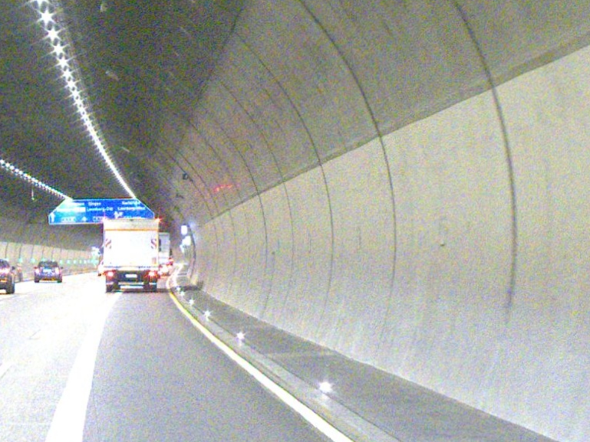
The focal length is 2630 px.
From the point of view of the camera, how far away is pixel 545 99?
907 inches

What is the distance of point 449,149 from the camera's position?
30.0 m

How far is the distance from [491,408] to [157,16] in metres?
32.9

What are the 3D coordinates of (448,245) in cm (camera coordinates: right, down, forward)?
(179, 29, 3088)

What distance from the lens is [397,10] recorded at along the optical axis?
29.6 meters

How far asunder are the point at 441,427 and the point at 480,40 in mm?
4541

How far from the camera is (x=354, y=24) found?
3312 cm

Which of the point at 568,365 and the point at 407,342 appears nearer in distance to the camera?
the point at 568,365

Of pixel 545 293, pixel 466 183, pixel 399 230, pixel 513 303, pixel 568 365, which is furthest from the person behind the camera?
pixel 399 230

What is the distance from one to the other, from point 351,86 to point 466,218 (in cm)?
864

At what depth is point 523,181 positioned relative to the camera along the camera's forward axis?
81.7ft

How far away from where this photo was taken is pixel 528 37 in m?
22.8

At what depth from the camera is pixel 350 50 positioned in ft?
116

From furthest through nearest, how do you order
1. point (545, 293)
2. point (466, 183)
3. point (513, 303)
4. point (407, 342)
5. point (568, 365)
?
point (407, 342)
point (466, 183)
point (513, 303)
point (545, 293)
point (568, 365)

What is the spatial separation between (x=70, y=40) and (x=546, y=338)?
183 feet

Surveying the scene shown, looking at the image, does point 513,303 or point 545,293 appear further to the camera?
point 513,303

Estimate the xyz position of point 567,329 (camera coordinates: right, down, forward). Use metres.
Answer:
(2.27, 0.90, 22.14)

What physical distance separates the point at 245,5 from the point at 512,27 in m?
19.1

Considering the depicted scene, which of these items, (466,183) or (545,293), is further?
(466,183)

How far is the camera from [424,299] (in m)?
32.6

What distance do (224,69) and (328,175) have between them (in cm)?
841

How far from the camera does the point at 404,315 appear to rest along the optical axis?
34633mm

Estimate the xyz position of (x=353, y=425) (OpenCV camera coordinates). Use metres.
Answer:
(0.53, 1.85, 24.00)
